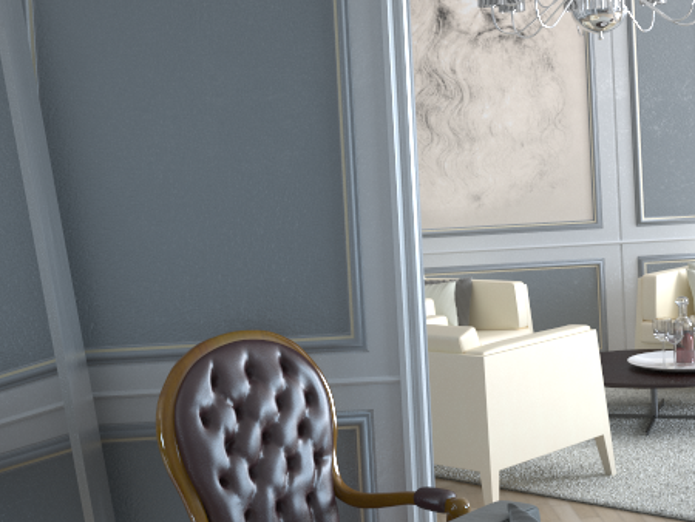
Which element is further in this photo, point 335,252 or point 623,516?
point 623,516

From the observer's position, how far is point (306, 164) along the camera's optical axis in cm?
342

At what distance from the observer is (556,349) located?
478cm

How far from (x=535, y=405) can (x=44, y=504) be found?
2.29 m

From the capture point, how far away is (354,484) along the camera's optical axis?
3.49 metres

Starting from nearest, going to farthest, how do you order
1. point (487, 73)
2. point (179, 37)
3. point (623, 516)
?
point (179, 37), point (623, 516), point (487, 73)

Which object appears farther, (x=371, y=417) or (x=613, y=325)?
(x=613, y=325)

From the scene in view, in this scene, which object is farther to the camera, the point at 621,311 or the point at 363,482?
the point at 621,311

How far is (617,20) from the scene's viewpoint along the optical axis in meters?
5.33

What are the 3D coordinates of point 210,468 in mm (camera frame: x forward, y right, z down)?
(3079, -306, 463)

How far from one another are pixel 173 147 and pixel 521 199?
155 inches

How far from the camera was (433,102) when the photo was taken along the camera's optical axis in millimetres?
7041

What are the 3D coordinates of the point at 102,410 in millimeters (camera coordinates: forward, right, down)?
(3455, -616, 374)

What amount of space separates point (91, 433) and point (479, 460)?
1.63m

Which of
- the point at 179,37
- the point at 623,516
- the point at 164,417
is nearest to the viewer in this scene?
the point at 164,417

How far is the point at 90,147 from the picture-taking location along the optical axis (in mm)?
3397

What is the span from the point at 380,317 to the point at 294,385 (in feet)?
1.05

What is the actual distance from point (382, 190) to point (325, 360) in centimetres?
45

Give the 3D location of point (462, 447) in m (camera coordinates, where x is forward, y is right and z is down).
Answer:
(4.56, 0.38, 0.61)

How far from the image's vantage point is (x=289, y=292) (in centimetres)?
344

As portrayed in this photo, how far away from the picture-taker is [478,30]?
7.01 m

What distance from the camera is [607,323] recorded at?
7.17m

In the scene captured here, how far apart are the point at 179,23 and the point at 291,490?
117cm
